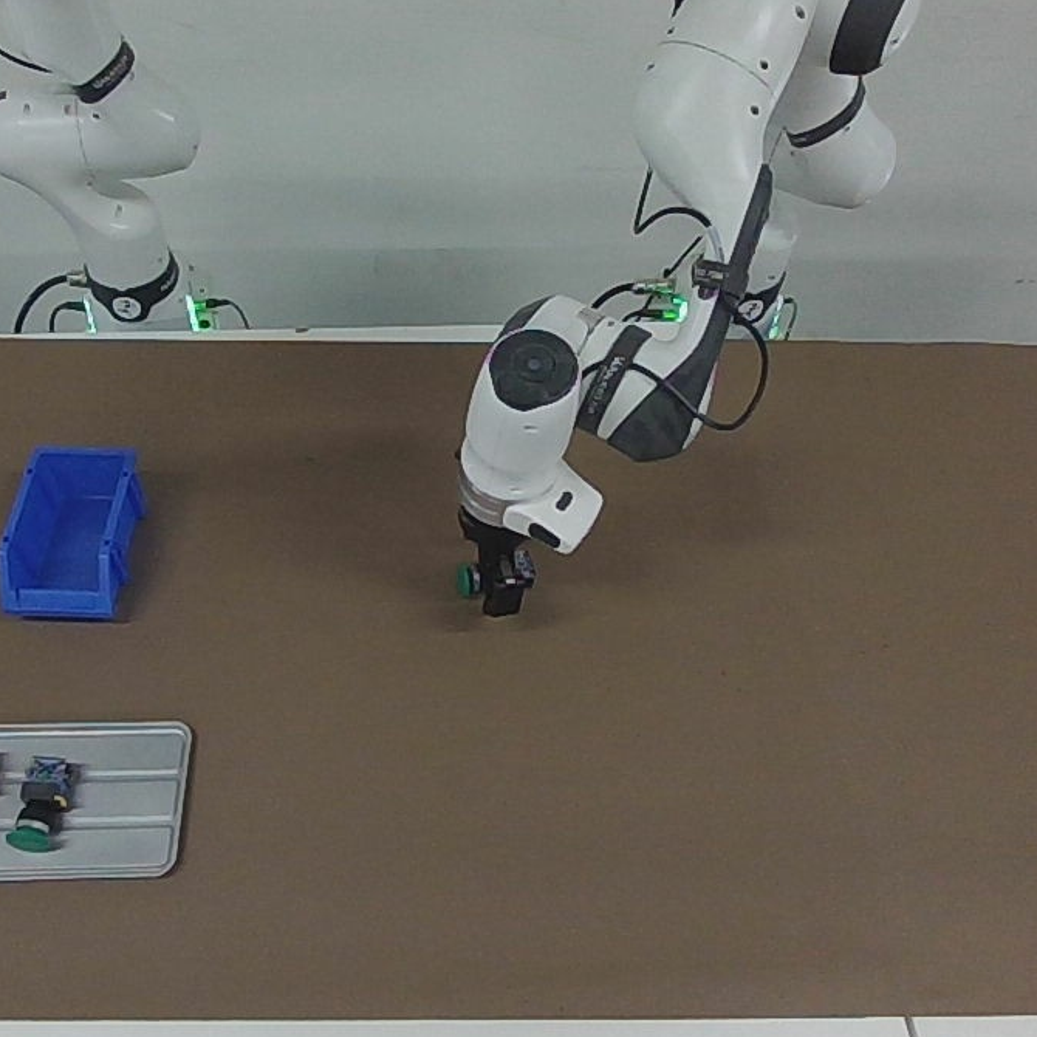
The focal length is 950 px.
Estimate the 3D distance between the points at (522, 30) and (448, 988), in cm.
140.4
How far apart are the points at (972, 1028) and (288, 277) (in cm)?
164.1
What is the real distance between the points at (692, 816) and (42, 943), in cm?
58.8
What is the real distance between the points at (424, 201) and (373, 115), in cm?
20.2
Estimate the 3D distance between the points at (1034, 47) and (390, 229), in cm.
114.2
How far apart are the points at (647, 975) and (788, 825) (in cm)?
19.7
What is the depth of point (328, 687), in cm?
95.8
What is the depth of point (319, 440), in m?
1.145
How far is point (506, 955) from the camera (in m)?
0.814
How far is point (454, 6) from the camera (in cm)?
150.3
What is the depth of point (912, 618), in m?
1.016
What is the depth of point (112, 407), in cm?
117.3
